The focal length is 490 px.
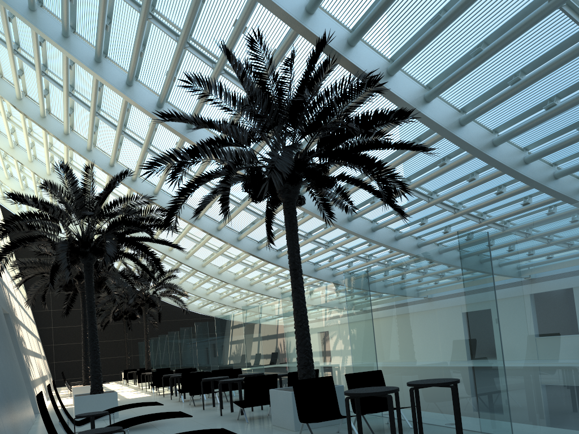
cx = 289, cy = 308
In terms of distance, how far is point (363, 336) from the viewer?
8.80 m

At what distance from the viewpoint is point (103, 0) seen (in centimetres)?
1115

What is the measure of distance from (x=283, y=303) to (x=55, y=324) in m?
28.6

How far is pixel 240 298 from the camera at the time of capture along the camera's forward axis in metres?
32.1

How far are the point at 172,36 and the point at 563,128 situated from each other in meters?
8.79

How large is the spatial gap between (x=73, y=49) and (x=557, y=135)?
12226 millimetres

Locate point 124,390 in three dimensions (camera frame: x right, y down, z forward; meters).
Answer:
(-7.87, 3.92, 23.55)

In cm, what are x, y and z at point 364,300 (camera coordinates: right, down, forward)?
(135, -14, 889)

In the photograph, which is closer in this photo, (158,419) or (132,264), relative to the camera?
(158,419)

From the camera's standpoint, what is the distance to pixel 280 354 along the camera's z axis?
1287 cm

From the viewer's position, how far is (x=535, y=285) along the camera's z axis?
229 inches

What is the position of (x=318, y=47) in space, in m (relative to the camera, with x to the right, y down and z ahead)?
(0.49, -4.46, 8.41)

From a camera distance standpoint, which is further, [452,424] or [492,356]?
[452,424]

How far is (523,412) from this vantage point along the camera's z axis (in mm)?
6040

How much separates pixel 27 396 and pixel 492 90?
44.4 feet

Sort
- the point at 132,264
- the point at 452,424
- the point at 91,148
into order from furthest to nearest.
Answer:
the point at 132,264
the point at 91,148
the point at 452,424

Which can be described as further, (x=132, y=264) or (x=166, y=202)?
(x=132, y=264)

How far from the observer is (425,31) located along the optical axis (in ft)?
29.4

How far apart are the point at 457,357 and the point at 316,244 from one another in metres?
12.7

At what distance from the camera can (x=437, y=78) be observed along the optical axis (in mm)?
9852

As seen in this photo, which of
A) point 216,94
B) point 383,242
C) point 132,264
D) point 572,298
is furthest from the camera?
point 132,264

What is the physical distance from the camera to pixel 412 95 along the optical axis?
9.86 metres

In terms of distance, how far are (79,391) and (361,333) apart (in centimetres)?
1262
